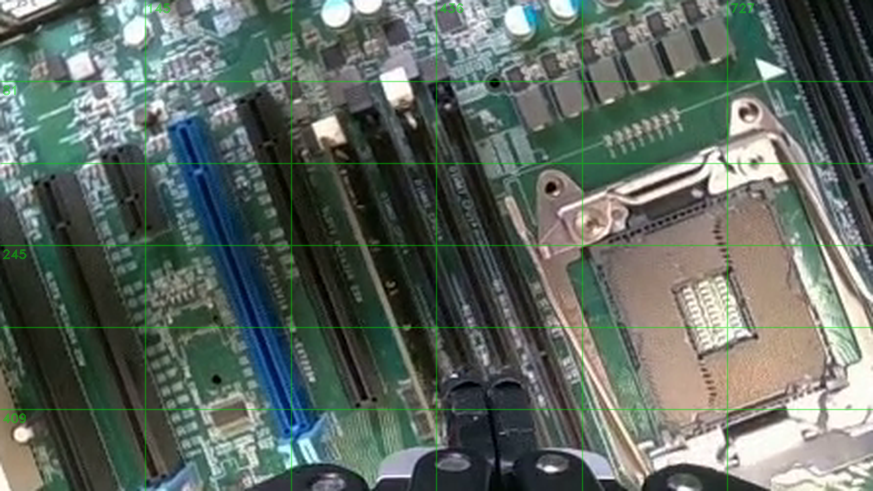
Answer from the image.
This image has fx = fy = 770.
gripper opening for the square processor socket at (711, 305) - 1.9 in.
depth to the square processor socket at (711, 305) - 8.2 in.
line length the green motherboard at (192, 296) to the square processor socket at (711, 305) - 5.6 in.
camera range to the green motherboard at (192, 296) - 8.5 in.
